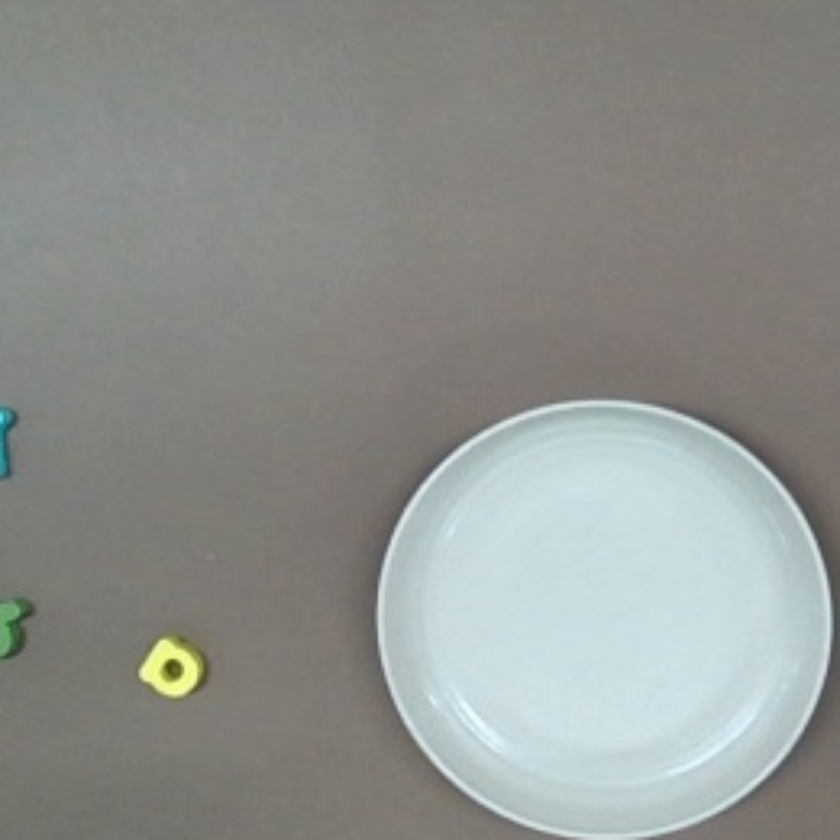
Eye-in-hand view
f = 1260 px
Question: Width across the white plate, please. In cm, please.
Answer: 19.7 cm.

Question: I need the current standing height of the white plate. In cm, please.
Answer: 1.7 cm.

